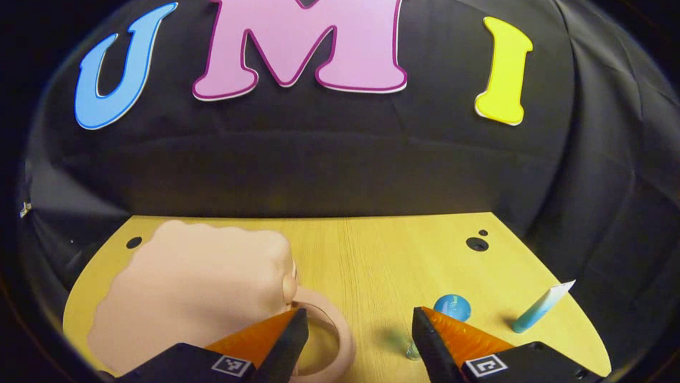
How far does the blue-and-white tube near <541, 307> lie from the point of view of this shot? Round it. 17 cm
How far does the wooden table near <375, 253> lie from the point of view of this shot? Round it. 45 cm
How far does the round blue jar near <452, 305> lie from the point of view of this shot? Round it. 17 cm
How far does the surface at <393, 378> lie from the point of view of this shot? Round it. 19 cm
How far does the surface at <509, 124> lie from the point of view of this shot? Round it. 40 cm
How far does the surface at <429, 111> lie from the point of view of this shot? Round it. 39 cm
